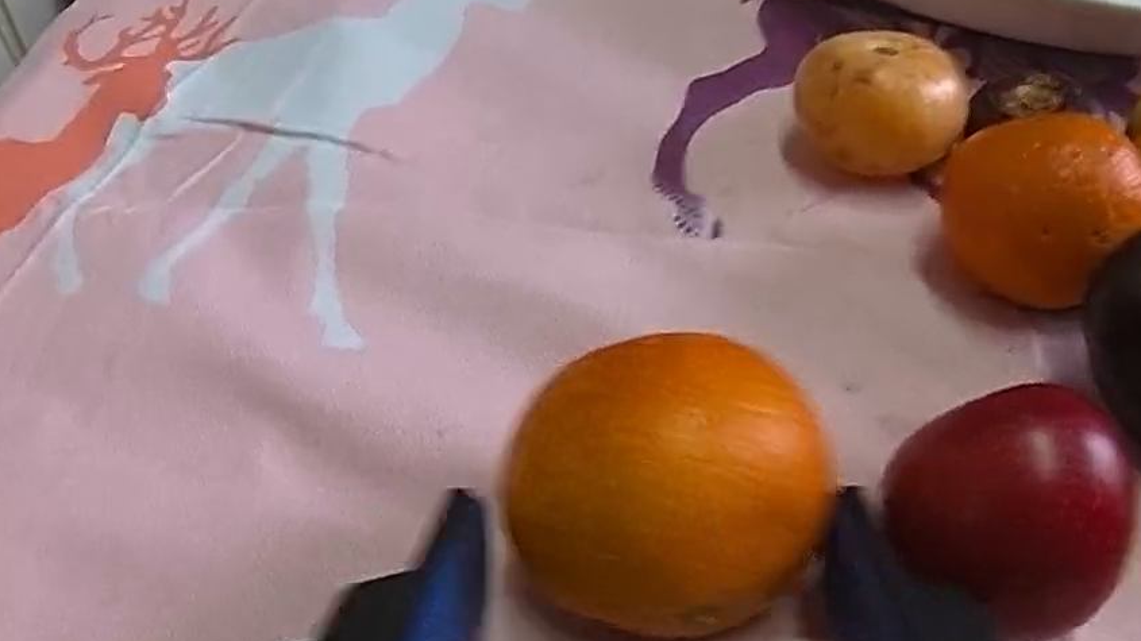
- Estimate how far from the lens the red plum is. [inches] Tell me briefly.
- The camera is 3.8 in from the red plum.
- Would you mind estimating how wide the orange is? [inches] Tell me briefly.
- Just about 1.7 in.
